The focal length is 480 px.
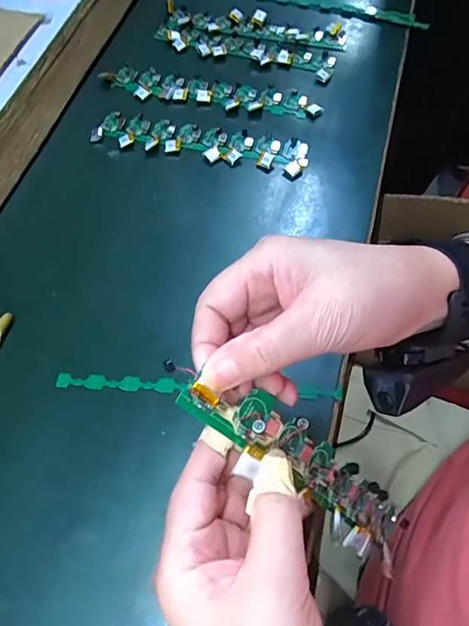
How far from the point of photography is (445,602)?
0.303 meters

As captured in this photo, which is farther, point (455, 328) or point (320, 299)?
point (455, 328)

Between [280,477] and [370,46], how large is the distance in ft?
1.863

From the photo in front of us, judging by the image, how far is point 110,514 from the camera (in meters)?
0.339

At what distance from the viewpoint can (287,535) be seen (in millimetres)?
201

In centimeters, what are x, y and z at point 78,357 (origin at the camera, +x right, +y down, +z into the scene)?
(-12.8, 3.7, 39.0)

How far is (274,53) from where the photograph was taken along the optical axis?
55.7 cm

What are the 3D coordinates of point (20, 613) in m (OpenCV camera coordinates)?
(-0.138, 0.194, 0.307)

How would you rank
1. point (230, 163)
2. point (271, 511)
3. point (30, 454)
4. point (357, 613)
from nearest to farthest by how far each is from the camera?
1. point (271, 511)
2. point (357, 613)
3. point (30, 454)
4. point (230, 163)

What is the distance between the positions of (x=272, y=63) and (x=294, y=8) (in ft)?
0.387

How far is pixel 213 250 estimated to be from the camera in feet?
1.441

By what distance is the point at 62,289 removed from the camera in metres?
0.423

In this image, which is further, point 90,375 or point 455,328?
point 90,375

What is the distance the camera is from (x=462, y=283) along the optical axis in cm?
24.4

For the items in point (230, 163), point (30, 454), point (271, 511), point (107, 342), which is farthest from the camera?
point (230, 163)

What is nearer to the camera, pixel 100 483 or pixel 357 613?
pixel 357 613

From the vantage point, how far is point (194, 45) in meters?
0.577

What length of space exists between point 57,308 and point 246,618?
0.982 ft

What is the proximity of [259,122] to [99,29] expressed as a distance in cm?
21.9

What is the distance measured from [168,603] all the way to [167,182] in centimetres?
38.1

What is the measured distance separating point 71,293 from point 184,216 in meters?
0.127

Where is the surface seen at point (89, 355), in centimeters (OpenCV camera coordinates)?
(-11.9, 3.5, 39.1)

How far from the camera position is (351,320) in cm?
22.2
